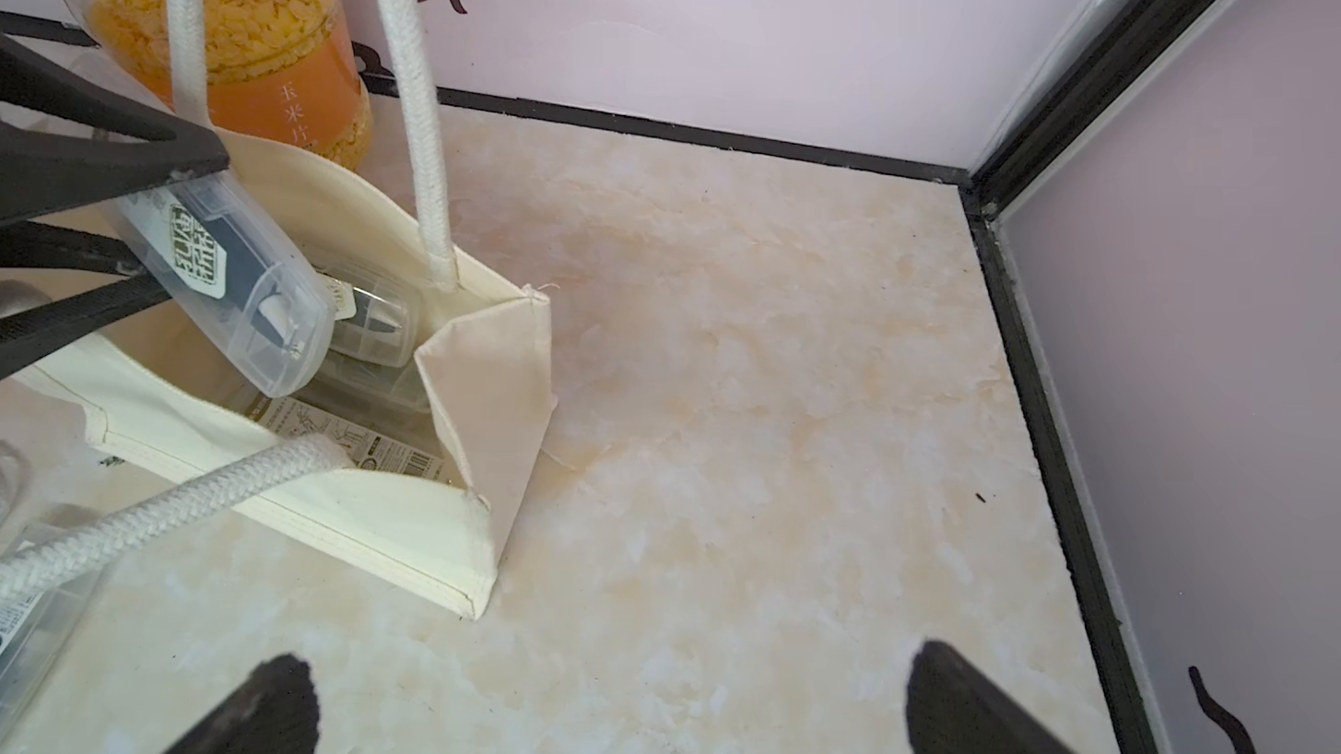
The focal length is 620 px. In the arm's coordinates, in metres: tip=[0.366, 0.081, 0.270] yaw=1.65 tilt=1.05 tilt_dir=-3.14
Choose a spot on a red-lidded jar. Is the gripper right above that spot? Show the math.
Red-lidded jar: pixel (228, 22)
Going straight down, the gripper lands at: (545, 745)
Offset right in the picture ≈ -0.190 m
Offset up in the picture ≈ 0.292 m
Picture right, in the arm's axes = (cos(yaw), sin(yaw)) = (cos(1.65), sin(1.65)) = (-0.079, 0.997)
Picture up, in the arm's axes = (-sin(yaw), cos(yaw)) = (-0.997, -0.079)
Move = offset right * picture right + offset up * picture up = -0.190 * (-0.079, 0.997) + 0.292 * (-0.997, -0.079) = (-0.276, -0.212) m
New position = tip + move = (0.366, 0.081) + (-0.276, -0.212) = (0.090, -0.131) m
Distance to move = sqrt((-0.276)^2 + (-0.212)^2) = 0.348 m
Lined up (within 0.02 m)? 0.348 >= 0.02, so no
